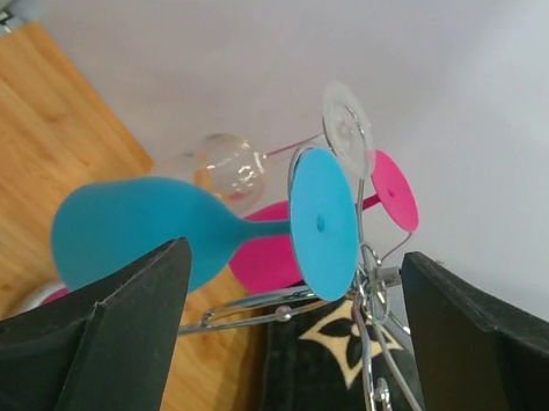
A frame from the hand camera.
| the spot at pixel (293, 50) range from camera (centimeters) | 50.4 |
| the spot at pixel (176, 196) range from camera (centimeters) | 26.2 |
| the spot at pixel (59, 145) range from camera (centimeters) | 51.9 |
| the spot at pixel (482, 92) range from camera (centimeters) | 48.8 |
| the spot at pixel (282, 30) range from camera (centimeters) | 49.2 |
